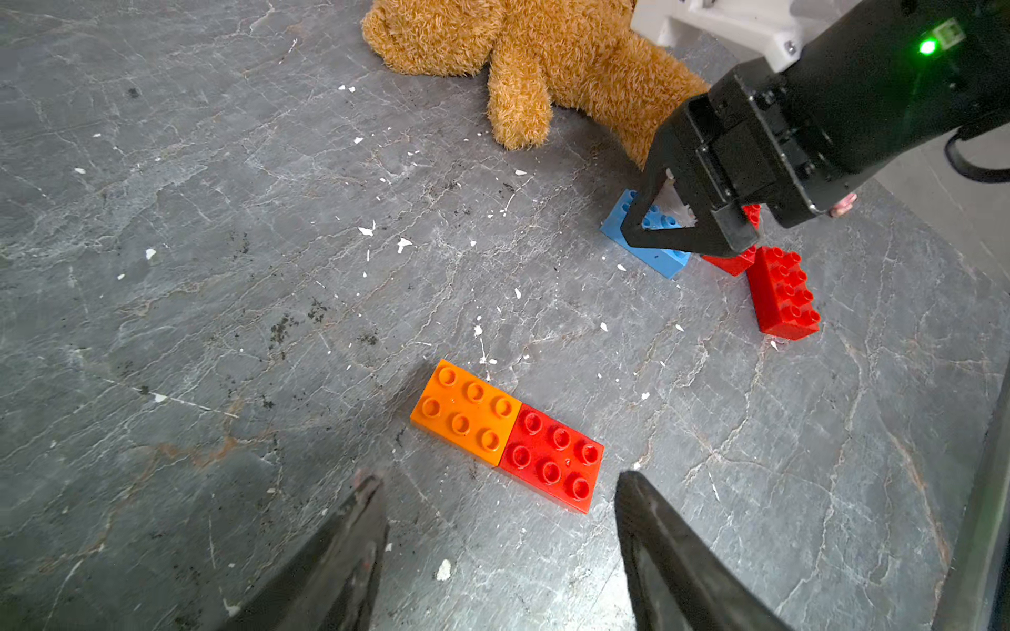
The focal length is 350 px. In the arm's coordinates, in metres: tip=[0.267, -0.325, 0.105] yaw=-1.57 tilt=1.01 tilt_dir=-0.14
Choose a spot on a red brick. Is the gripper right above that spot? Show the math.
Red brick: at (552, 456)
Where the gripper would land: (464, 509)
Error right in the picture: about 0.041 m
Error up in the picture: about 0.022 m
Picture right, in the arm's axes = (cos(yaw), sin(yaw)) = (cos(-1.57), sin(-1.57)) = (0.001, -1.000)
Picture up, in the arm's axes = (-sin(yaw), cos(yaw)) = (1.000, 0.001)
Move = error right * picture right + error up * picture up = 0.041 * (0.001, -1.000) + 0.022 * (1.000, 0.001) = (0.022, -0.041) m
Goal = tip + move = (0.267, -0.325) + (0.022, -0.041) = (0.289, -0.366) m
Length of the move = sqrt(0.022^2 + (-0.041)^2) = 0.047 m
Lined up (within 0.02 m)? 0.047 >= 0.02, so no
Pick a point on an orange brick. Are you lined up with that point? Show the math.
Orange brick: at (465, 411)
Where the gripper would land: (464, 509)
Error right in the picture: about -0.004 m
Error up in the picture: about 0.040 m
Picture right, in the arm's axes = (cos(yaw), sin(yaw)) = (cos(-1.57), sin(-1.57)) = (0.001, -1.000)
Picture up, in the arm's axes = (-sin(yaw), cos(yaw)) = (1.000, 0.001)
Move = error right * picture right + error up * picture up = -0.004 * (0.001, -1.000) + 0.040 * (1.000, 0.001) = (0.040, 0.004) m
Goal = tip + move = (0.267, -0.325) + (0.040, 0.004) = (0.307, -0.321) m
Length of the move = sqrt(0.040^2 + 0.004^2) = 0.040 m
Lined up (within 0.02 m)? 0.040 >= 0.02, so no
